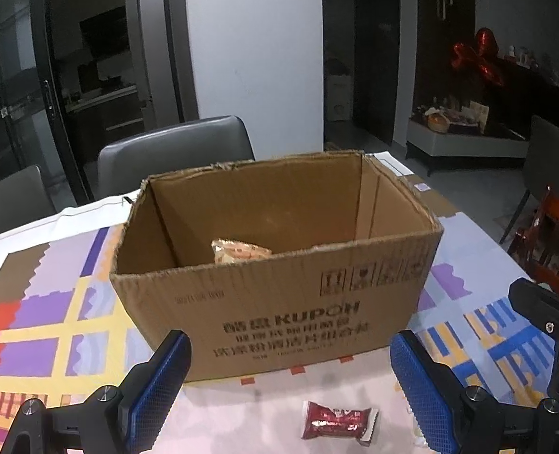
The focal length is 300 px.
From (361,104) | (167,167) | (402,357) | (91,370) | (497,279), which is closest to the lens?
(402,357)

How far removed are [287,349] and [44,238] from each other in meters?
0.601

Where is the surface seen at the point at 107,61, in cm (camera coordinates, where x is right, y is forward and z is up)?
(-204.0, 269.4, 202.0)

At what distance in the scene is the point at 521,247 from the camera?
47.2 cm

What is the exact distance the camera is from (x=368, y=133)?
3099 millimetres

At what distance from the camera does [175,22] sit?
3.256 feet

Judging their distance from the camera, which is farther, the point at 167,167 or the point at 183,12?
the point at 183,12

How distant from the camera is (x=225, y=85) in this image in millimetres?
1215

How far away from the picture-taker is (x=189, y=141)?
64.4cm

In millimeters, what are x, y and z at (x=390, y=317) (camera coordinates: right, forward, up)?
(96, 235, -77)

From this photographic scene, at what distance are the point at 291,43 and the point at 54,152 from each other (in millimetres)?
1357

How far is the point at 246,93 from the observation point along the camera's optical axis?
1257 mm

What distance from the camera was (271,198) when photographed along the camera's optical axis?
0.316 metres

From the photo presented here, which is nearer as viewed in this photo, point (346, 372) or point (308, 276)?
point (308, 276)

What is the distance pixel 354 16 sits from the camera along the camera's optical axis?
9.061 feet

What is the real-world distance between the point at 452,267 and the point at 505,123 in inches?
117.09

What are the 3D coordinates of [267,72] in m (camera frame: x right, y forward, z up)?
(-0.058, 1.222, 0.709)

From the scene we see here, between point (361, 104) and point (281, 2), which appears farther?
point (361, 104)

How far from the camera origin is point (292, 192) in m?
0.316

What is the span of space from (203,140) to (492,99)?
9.134 feet

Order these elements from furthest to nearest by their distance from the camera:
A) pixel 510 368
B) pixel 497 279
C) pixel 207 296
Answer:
pixel 497 279 → pixel 510 368 → pixel 207 296

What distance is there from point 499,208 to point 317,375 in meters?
2.270

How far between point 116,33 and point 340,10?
8.459 ft
